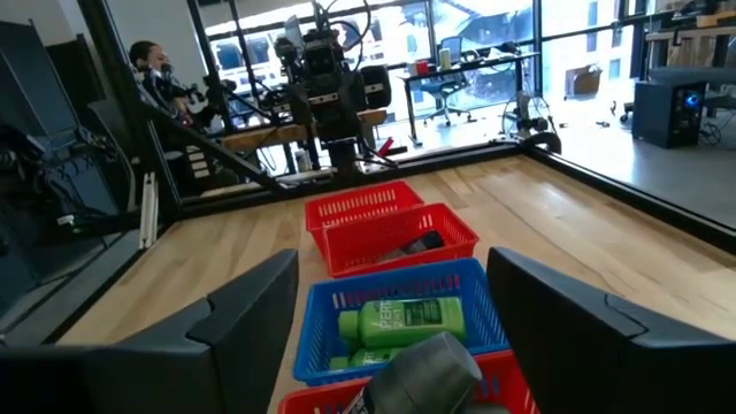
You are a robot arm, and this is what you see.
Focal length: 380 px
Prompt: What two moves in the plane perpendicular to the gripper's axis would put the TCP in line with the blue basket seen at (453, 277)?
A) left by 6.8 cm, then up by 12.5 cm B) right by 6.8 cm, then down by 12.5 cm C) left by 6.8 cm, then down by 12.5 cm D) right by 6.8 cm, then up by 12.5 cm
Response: B

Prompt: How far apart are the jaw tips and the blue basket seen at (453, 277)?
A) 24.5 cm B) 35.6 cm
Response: A

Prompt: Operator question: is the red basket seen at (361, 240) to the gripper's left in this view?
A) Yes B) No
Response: A

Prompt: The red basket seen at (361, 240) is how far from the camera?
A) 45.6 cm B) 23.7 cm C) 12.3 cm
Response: A

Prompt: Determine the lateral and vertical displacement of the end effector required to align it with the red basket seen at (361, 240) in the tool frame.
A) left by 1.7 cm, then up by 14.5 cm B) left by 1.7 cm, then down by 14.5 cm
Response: B

